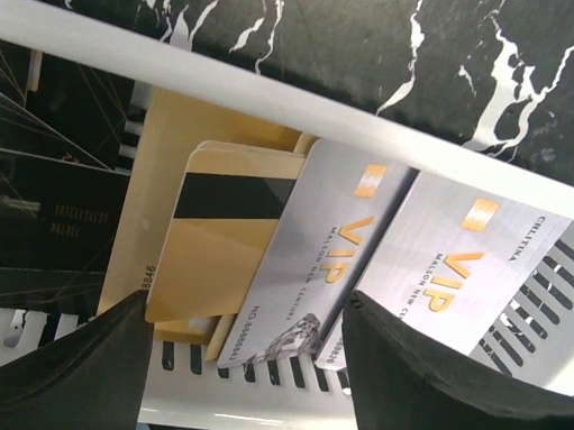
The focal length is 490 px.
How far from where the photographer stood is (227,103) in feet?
0.334

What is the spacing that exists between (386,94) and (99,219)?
0.094 m

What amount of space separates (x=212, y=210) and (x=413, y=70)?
7.4cm

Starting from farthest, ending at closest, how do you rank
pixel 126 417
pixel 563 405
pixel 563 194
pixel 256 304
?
pixel 256 304 → pixel 563 194 → pixel 126 417 → pixel 563 405

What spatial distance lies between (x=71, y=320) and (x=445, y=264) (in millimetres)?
124

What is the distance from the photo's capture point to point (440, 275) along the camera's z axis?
0.168 metres

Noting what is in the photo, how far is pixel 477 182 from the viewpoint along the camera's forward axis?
0.427 feet

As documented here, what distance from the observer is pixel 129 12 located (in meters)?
0.126

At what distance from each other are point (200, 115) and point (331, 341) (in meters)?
0.098

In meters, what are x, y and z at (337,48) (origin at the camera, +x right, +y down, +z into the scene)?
(0.014, -0.047, 0.143)

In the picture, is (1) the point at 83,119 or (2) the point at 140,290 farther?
(2) the point at 140,290

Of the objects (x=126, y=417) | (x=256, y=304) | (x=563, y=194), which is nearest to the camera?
(x=126, y=417)

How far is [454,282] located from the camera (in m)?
0.171

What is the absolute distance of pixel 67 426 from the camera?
0.078 m

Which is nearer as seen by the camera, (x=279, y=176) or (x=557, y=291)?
(x=279, y=176)

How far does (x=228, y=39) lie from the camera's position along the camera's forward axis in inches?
5.30

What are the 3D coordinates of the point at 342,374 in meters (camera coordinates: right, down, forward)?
(0.021, 0.061, 0.184)

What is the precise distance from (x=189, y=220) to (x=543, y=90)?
0.120m

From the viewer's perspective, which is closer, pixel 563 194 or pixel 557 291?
pixel 563 194

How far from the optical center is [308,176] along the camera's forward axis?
13.7cm

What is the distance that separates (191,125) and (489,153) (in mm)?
104

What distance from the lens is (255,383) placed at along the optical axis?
16.2cm

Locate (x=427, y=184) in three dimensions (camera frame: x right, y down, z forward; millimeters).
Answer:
(41, -9, 147)
